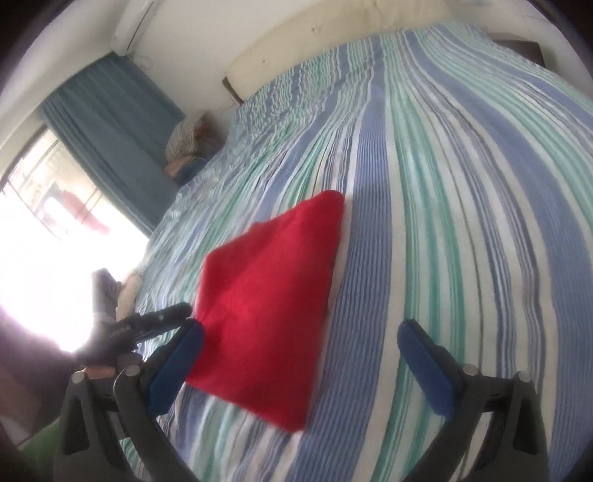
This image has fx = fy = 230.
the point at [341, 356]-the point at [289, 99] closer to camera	point at [341, 356]
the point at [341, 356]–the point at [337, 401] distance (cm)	4
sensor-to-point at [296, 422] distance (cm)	15
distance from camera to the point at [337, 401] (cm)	15
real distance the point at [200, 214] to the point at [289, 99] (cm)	84
